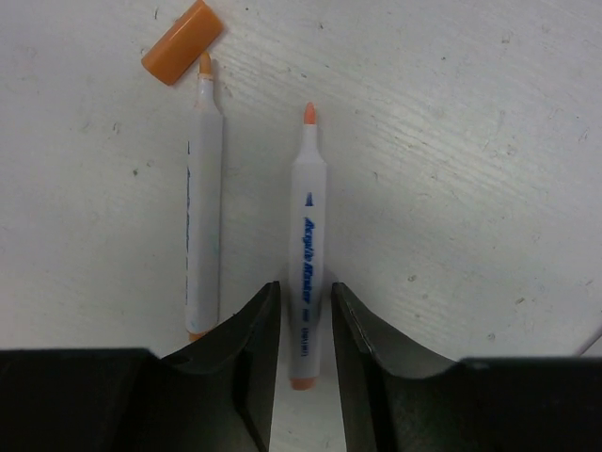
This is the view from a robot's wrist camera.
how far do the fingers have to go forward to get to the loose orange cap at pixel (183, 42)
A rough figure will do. 5 cm
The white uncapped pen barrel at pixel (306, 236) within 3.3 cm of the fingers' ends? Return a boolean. true
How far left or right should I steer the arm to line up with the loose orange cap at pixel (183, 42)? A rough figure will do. 4 cm to the left
